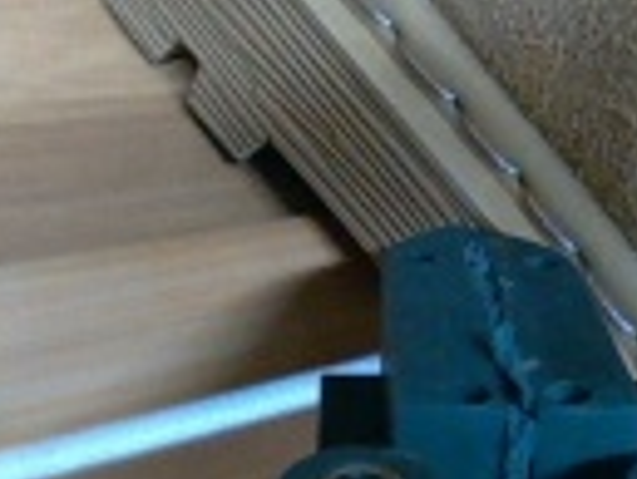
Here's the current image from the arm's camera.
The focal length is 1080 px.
Along the camera's viewing axis, point (239, 269) is eleven centimetres out.
Measured from the camera, point (343, 397) is nine centimetres away.
Point (135, 180) sits thirteen centimetres from the camera.
The estimated distance from point (51, 170) to point (239, 269) is three centimetres.
Looking through the camera, point (51, 170) is about twelve centimetres away.
The distance between the camera and point (76, 318) comes out to eleven centimetres.
